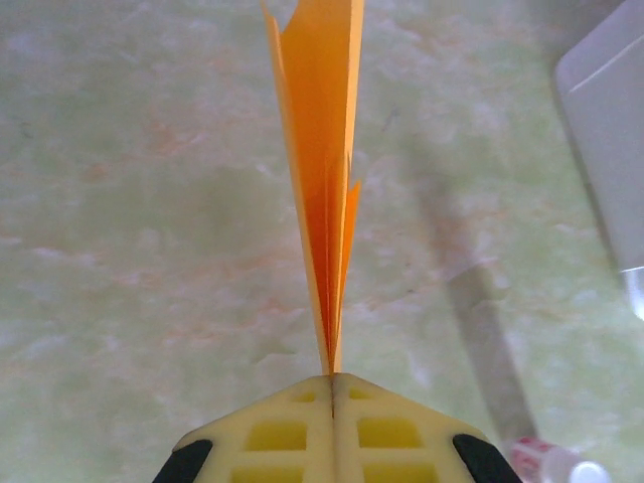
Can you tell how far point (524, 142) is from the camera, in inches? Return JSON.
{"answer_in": 12.8}
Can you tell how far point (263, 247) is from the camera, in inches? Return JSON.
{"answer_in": 10.3}
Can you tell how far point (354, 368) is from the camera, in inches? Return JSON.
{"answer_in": 10.0}
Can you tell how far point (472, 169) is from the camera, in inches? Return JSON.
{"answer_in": 12.2}
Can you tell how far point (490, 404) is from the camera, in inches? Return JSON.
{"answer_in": 10.5}
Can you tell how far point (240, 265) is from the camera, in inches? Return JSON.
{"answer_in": 10.1}
